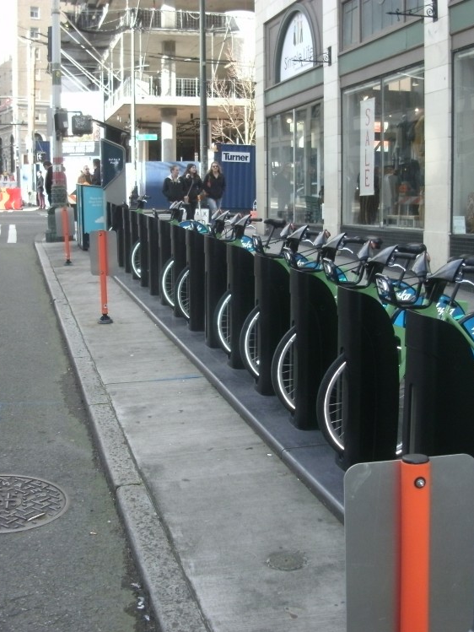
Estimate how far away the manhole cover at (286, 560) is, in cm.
426.6
